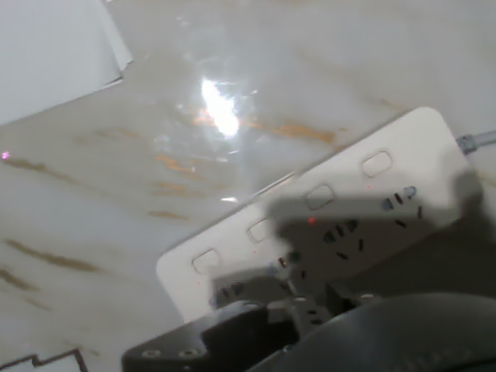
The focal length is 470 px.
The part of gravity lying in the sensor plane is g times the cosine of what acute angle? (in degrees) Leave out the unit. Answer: 86
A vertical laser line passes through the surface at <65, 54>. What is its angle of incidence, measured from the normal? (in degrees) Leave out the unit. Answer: 1
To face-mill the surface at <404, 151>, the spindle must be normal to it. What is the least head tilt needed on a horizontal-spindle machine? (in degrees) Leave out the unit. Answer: 89
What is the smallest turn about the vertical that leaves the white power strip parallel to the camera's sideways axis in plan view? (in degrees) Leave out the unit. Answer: 28
